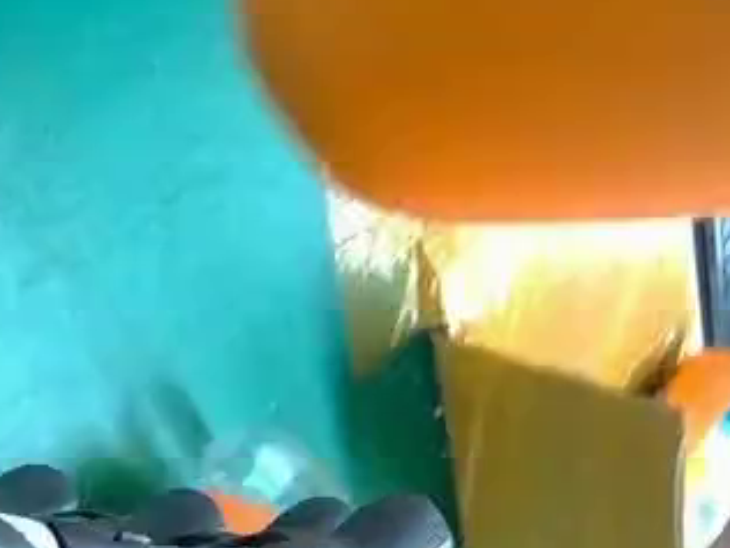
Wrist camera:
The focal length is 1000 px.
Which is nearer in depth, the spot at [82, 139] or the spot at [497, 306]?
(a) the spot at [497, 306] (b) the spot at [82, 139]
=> b
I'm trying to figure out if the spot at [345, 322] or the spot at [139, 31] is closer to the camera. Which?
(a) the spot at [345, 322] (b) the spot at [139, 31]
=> b
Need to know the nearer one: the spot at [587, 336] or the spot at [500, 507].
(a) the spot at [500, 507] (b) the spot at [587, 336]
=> a
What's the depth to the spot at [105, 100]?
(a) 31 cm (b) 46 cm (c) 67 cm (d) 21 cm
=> a
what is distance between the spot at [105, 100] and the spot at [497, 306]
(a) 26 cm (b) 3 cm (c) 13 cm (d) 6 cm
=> a
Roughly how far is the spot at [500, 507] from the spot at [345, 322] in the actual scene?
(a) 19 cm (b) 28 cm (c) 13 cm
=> c
